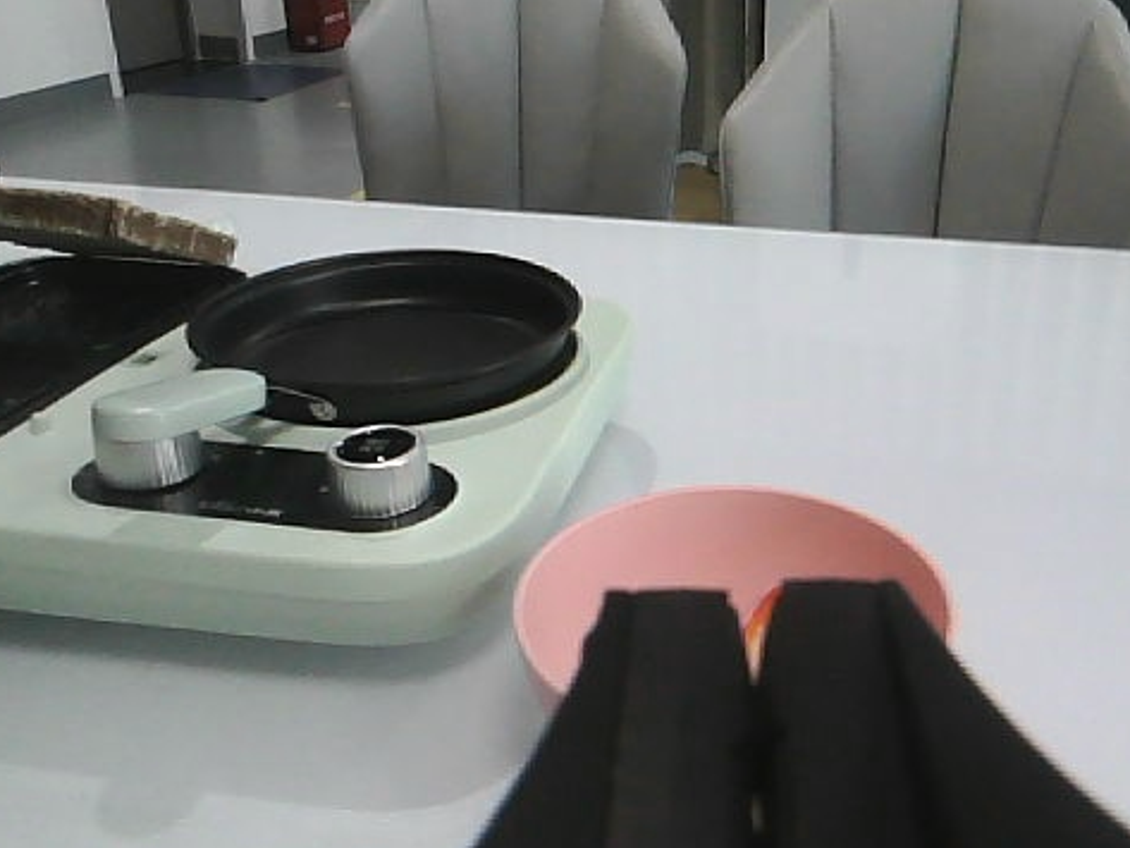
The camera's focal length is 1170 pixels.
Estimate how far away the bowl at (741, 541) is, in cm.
38.6
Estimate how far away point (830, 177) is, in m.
1.331
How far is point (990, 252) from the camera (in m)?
0.877
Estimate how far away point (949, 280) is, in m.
0.817
